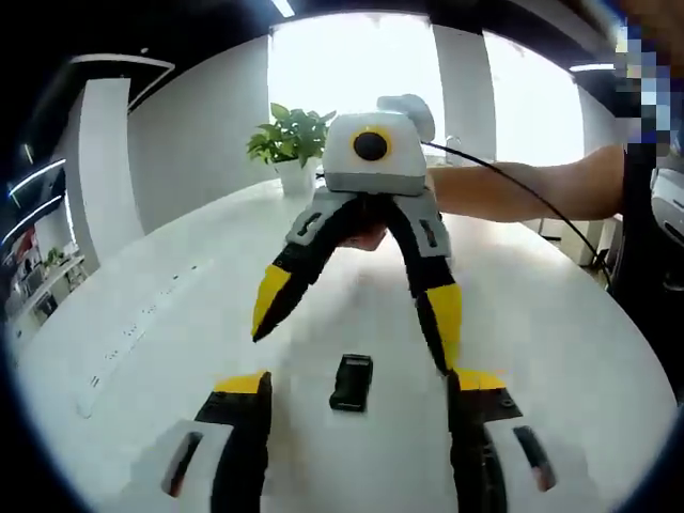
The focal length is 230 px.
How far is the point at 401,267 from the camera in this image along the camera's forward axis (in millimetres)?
251

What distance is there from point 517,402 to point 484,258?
20.5 centimetres

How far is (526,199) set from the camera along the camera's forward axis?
9.17 inches

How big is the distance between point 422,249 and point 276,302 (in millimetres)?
100

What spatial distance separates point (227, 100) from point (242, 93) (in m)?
0.180

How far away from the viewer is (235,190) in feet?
6.614

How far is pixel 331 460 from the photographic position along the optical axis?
8.4 cm

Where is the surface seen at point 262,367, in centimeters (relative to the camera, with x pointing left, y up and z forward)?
(6.3, -6.9, 13.9)

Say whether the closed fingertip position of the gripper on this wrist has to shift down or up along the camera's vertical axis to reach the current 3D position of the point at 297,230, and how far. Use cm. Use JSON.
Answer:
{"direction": "up", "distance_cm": 7.8}

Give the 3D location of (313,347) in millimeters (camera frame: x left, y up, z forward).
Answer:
(28, -58, 156)

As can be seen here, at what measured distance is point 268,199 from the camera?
734 millimetres

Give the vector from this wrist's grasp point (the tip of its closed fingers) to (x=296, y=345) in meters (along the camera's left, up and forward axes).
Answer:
(0.039, -0.007, 0.034)

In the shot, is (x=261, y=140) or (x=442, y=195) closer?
(x=442, y=195)

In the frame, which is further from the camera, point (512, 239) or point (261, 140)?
point (261, 140)

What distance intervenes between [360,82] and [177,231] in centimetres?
208.8

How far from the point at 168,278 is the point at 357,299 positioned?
29.3cm

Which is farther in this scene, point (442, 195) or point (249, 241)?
point (249, 241)

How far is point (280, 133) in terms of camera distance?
2.180ft

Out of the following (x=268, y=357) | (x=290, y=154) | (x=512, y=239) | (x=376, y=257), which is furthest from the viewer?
(x=290, y=154)

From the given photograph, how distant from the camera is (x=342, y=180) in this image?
0.160 m

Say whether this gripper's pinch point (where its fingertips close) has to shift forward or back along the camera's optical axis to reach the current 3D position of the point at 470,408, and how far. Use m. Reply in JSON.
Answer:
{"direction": "back", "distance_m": 0.059}

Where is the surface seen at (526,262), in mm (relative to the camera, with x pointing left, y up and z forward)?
(-239, 9, 243)

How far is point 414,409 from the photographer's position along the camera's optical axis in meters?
0.108

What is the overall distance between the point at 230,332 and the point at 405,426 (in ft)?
0.507

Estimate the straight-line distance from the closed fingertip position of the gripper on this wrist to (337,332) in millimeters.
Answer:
46

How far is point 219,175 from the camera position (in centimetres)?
192.9

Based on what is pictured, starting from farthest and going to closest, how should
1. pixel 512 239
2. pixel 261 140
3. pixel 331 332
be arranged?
pixel 261 140 > pixel 512 239 > pixel 331 332
